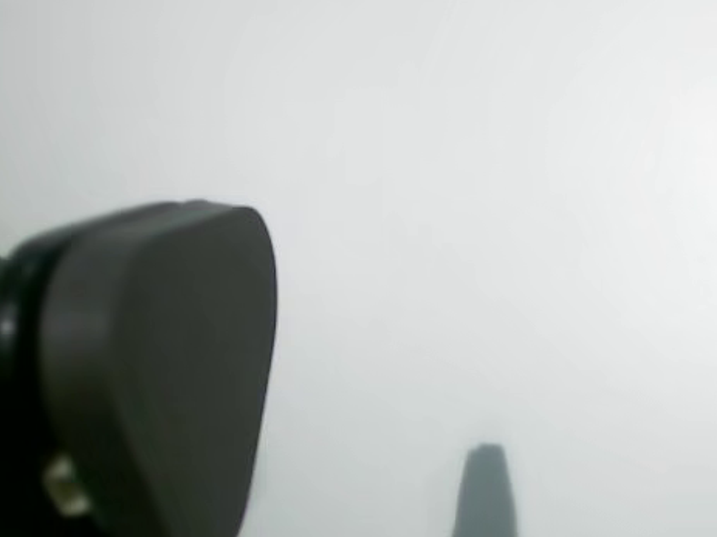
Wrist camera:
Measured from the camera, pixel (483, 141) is twenty-six centimetres away.
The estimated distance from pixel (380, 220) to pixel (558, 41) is eight centimetres.
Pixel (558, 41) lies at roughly twenty-five centimetres from the camera.
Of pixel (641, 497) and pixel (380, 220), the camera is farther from pixel (380, 220).
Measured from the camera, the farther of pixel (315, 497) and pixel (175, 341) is pixel (315, 497).
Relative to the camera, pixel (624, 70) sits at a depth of twenty-four centimetres.
